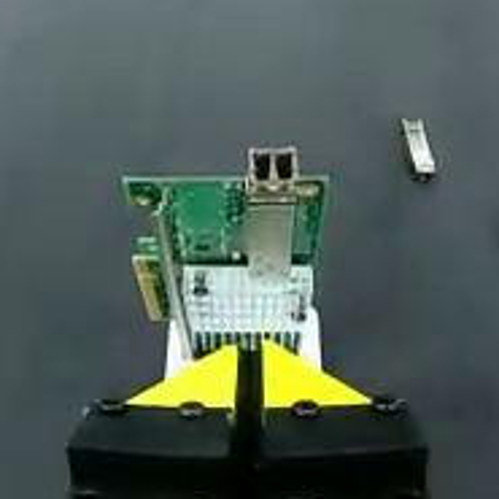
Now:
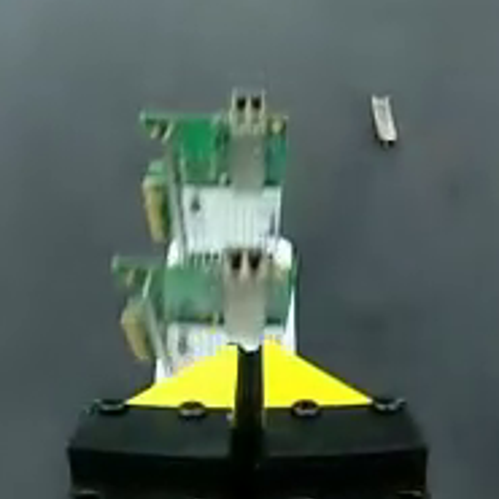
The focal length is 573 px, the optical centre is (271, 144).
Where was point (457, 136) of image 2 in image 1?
[496, 156]
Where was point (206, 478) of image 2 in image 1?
on the gripper
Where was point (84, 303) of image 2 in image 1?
[68, 368]
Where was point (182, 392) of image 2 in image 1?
on the gripper
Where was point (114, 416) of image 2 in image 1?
on the gripper
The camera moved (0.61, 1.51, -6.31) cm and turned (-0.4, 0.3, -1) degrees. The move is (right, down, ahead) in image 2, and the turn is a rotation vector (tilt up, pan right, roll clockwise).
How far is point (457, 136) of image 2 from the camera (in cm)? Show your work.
Same point in image 1: (496, 156)
Lens distortion: too large to triangulate
Depth by eye ~ 44.4 cm
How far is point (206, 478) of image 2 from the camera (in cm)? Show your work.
Same point in image 1: it moves with the camera, so can't triangulate
Depth by eye ~ 7.0 cm
